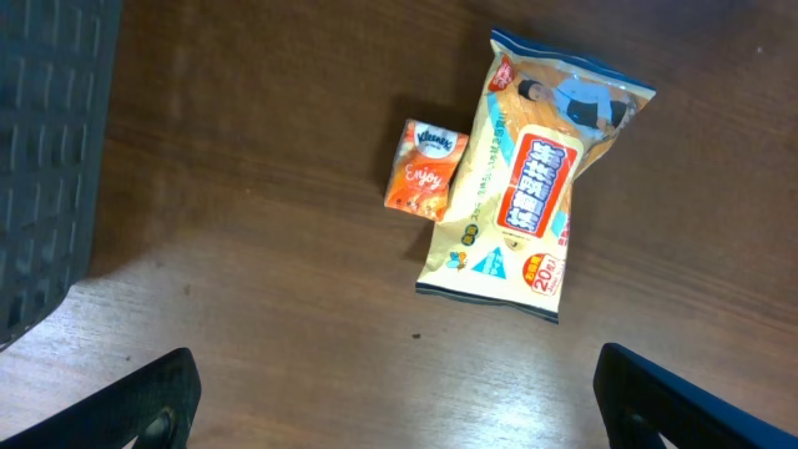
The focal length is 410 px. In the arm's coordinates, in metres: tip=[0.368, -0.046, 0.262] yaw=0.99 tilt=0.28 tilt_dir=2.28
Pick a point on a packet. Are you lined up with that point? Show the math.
Packet: at (561, 104)
Spot straight below the gripper: (376, 206)
Offset right in the image ≈ 0.140 m
Offset up in the image ≈ 0.086 m
Image right, in the arm's axes = (cos(yaw), sin(yaw)) = (cos(0.99), sin(0.99)) = (0.549, 0.836)
Image up, in the arm's axes = (-sin(yaw), cos(yaw)) = (-0.836, 0.549)
Move = offset right * image right + offset up * image up = 0.140 * (0.549, 0.836) + 0.086 * (-0.836, 0.549) = (0.005, 0.164) m
Target = tip + move = (0.368, -0.046) + (0.005, 0.164) = (0.373, 0.118) m
Distance to move = sqrt(0.005^2 + 0.164^2) = 0.164 m
Lined up (within 0.02 m)? 0.164 >= 0.02, so no
